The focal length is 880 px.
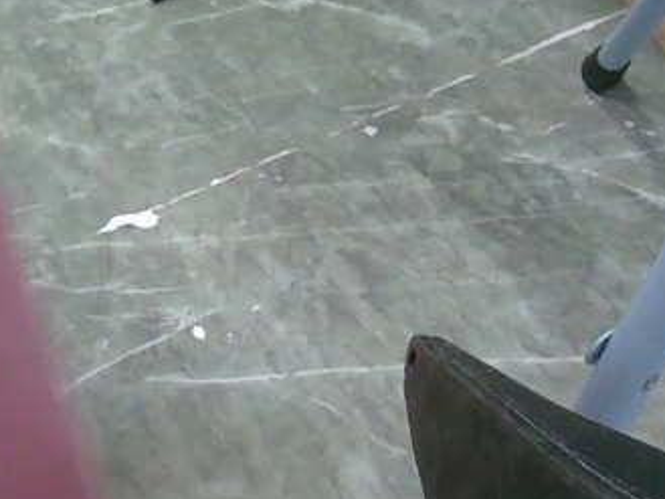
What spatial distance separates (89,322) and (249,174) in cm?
11.4

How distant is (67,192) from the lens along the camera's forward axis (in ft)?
1.554

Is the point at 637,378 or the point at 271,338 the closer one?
the point at 637,378

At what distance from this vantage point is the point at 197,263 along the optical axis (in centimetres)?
43.1

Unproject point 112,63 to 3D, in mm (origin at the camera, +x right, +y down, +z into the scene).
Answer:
(-138, -117, 534)

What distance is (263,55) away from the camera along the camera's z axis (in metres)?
0.515

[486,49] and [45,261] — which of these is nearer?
[45,261]

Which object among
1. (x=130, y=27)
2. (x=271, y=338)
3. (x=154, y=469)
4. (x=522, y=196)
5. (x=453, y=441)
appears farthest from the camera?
(x=130, y=27)

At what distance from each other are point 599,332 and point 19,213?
29.9cm

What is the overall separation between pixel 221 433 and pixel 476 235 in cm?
14.8

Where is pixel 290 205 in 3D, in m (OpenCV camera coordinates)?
(-0.023, -0.022, 0.446)

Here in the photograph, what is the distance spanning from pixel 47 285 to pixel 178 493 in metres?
0.139

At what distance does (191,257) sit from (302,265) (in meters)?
0.057

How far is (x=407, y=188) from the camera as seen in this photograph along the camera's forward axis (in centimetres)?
44.2

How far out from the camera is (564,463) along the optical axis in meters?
0.095

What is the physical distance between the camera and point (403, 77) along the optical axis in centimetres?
48.8

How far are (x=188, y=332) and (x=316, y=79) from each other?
0.558 ft

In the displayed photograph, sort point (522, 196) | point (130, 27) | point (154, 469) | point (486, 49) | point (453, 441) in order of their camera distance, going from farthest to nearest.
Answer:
1. point (130, 27)
2. point (486, 49)
3. point (522, 196)
4. point (154, 469)
5. point (453, 441)

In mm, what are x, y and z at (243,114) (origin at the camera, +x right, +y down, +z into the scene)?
(-51, -76, 490)

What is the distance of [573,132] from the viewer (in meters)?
0.448

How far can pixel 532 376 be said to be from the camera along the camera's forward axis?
1.229ft

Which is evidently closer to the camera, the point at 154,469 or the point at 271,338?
the point at 154,469

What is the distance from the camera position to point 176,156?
0.477 m
